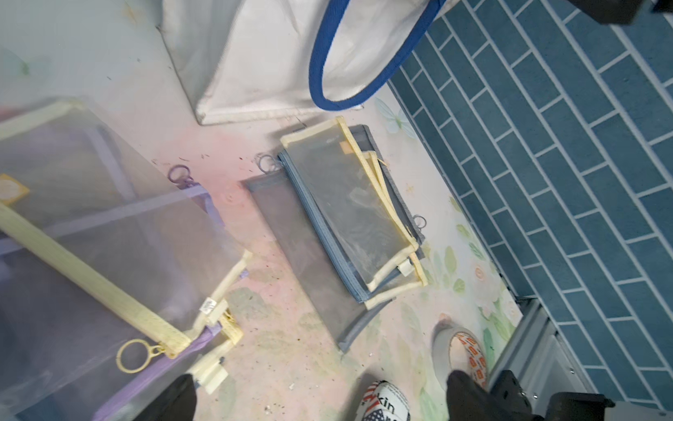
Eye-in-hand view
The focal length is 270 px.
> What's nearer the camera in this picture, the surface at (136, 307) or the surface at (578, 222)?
Of the surface at (136, 307) and the surface at (578, 222), the camera is closer to the surface at (136, 307).
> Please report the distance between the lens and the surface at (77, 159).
The camera sees the surface at (77, 159) at a depth of 26.1 centimetres.
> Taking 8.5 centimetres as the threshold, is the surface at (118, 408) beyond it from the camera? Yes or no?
yes
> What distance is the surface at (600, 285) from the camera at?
The range from the camera to the surface at (600, 285) is 55.1 centimetres.
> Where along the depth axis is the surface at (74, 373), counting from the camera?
Seen from the camera, the surface at (74, 373) lies at a depth of 18.8 centimetres.
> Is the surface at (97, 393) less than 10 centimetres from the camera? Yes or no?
no
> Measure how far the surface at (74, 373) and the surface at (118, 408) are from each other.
The distance separating the surface at (74, 373) and the surface at (118, 408) is roughly 4.0 centimetres.
